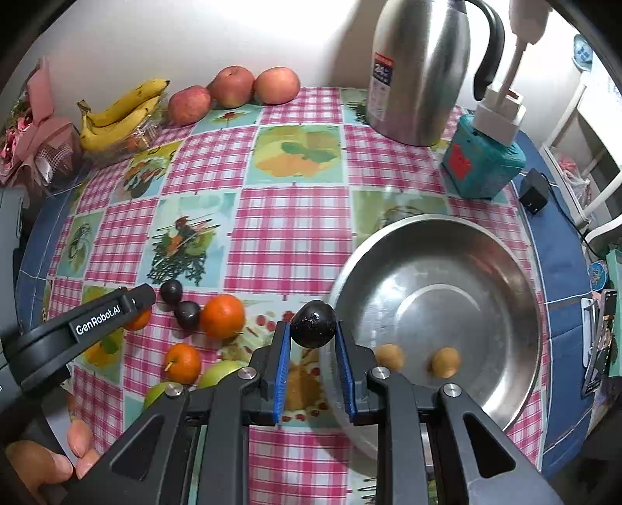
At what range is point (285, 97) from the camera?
12.07 inches

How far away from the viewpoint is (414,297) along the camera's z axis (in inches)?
8.12

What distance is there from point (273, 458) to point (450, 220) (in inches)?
10.74

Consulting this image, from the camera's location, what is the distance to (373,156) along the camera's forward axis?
267 mm

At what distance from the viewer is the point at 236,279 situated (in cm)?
22.0

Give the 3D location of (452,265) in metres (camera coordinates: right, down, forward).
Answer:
(0.146, -0.002, 0.213)

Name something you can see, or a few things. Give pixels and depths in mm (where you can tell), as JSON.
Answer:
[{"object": "smaller orange", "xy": [181, 362], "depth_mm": 168}, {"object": "teal box", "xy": [481, 163], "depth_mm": 187}, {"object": "dark plum", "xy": [313, 324], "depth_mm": 113}, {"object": "steel kettle", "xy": [420, 69]}, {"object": "steel bowl", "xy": [505, 279], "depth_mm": 189}]

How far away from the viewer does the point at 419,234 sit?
0.205 metres

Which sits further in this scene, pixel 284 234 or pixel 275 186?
pixel 275 186

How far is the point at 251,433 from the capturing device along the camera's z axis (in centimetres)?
16.9

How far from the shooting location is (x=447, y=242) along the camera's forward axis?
0.209 m

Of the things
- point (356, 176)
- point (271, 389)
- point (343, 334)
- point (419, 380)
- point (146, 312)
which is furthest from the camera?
point (356, 176)

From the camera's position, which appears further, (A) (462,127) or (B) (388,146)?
(B) (388,146)

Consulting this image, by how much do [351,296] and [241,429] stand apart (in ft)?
0.493

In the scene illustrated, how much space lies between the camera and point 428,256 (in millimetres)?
216

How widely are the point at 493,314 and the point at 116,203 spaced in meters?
0.517

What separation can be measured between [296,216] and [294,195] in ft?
0.090

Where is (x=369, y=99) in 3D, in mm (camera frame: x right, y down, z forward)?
(82, -230, 260)
